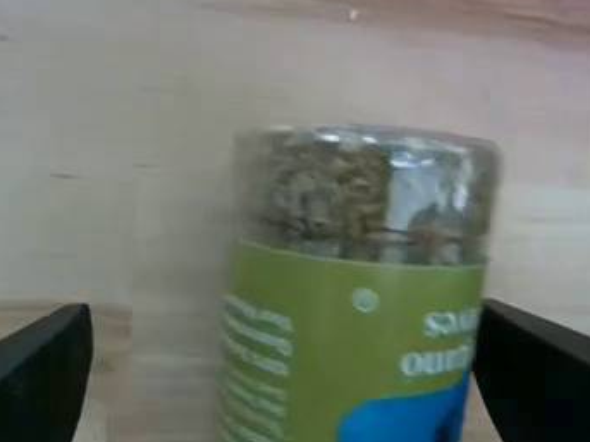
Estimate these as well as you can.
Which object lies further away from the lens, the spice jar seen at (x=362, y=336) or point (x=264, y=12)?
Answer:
point (x=264, y=12)
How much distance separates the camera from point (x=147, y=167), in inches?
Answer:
4.6 in
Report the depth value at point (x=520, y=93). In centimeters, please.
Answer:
12.5 cm
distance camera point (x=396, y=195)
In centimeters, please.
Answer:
8.5 cm
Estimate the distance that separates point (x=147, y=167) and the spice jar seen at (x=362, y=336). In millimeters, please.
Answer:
59 mm
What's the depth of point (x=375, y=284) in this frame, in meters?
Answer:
0.084 m
